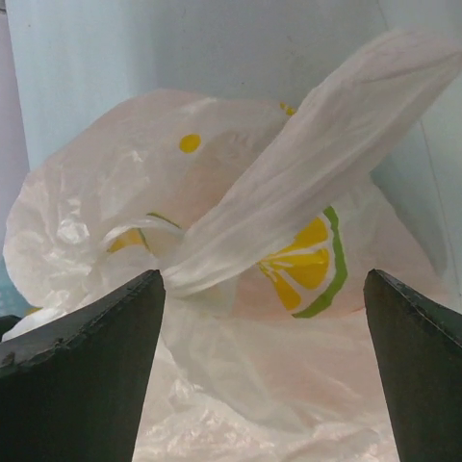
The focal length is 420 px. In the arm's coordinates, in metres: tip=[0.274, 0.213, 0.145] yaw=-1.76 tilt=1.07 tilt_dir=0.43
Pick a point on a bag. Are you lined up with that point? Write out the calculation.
Bag: pixel (252, 218)
Going straight down, the gripper lands at: (406, 252)
Gap right in the picture ≈ -0.005 m
Gap up in the picture ≈ 0.021 m
Picture right, in the arm's axes = (cos(yaw), sin(yaw)) = (cos(-1.76), sin(-1.76)) = (-0.188, -0.982)
Picture up, in the arm's axes = (-sin(yaw), cos(yaw)) = (0.982, -0.188)
Move = gap right × picture right + gap up × picture up = -0.005 × (-0.188, -0.982) + 0.021 × (0.982, -0.188) = (0.022, 0.001) m
Goal = tip + move = (0.274, 0.213) + (0.022, 0.001) = (0.296, 0.214) m
Length of the move = √(0.022² + 0.001²) = 0.022 m
Lined up (within 0.02 m)? 0.022 ≥ 0.02, so no
